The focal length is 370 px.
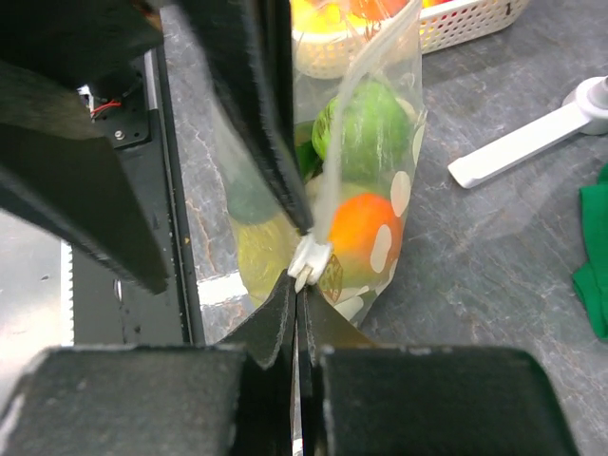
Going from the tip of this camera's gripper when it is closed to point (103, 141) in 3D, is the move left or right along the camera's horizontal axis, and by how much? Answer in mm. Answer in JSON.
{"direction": "left", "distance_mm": 68}

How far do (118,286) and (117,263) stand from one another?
31.7 centimetres

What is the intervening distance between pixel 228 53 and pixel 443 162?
376mm

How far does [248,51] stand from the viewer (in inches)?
3.14

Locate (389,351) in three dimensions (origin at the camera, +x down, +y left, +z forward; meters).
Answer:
(0.011, -0.008, 0.034)

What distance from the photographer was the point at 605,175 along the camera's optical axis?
0.374 metres

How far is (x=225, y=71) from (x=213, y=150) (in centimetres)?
38.2

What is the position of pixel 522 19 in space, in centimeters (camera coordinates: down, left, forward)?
(-27.0, -28.3, 47.4)

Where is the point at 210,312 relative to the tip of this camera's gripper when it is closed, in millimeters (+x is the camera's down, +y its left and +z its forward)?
(64, 91, 228)

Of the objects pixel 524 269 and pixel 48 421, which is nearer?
pixel 48 421

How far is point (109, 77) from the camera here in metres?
0.452

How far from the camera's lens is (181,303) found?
1.261ft

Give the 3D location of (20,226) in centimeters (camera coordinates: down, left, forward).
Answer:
(-0.3, 33.3, 43.5)

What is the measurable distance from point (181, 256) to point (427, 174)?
283 mm

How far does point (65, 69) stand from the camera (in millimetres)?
120

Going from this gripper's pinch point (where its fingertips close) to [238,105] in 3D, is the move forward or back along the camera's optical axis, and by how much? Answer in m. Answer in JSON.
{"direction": "back", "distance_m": 0.061}

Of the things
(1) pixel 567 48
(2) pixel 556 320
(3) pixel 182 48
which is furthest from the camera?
(3) pixel 182 48

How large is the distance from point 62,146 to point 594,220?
1.417ft

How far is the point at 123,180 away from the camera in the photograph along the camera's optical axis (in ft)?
0.435

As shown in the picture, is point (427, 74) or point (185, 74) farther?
point (185, 74)

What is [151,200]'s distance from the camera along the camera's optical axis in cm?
43.0

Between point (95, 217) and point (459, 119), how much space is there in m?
0.421

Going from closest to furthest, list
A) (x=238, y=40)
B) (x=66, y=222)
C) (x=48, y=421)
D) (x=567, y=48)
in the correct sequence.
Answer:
(x=48, y=421)
(x=238, y=40)
(x=66, y=222)
(x=567, y=48)

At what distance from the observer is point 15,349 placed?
1.251ft

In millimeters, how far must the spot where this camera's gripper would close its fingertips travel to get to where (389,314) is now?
235

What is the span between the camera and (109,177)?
12.6 centimetres

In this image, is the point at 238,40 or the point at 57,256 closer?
the point at 238,40
